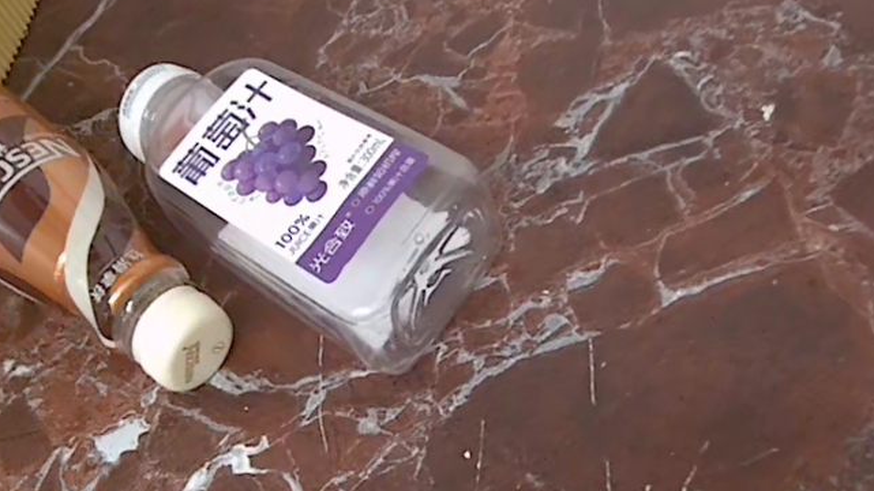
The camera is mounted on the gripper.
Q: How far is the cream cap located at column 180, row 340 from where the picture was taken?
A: 30.6 cm
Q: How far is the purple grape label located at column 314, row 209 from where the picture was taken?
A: 30.3 cm
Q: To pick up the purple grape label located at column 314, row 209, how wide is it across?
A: 5.5 cm
